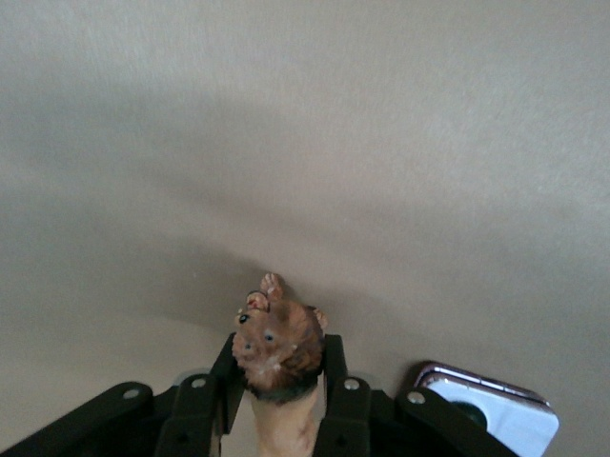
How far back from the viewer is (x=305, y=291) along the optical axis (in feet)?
0.616

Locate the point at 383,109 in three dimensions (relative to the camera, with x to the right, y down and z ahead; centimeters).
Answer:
(3.4, -5.5, 16.5)

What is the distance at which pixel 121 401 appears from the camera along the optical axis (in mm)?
106

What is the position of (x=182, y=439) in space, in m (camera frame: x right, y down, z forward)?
(-0.029, 0.049, 0.086)

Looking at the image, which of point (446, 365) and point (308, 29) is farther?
point (446, 365)

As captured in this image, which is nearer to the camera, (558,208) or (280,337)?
(280,337)

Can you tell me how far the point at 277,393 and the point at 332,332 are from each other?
0.072 metres

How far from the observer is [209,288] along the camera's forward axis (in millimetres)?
190

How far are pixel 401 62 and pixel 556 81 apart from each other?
6.7cm

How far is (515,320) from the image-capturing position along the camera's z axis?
186mm

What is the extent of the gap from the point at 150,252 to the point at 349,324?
0.108 metres

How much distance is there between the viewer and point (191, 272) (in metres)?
0.188

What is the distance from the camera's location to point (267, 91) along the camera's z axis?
165mm

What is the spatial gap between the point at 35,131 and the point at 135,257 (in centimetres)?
7.5

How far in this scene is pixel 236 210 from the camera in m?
0.179

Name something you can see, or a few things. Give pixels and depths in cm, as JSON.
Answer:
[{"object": "lion statue", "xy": [281, 348], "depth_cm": 12.2}]

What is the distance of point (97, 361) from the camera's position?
8.04 inches

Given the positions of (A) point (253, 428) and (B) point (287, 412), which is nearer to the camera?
(B) point (287, 412)
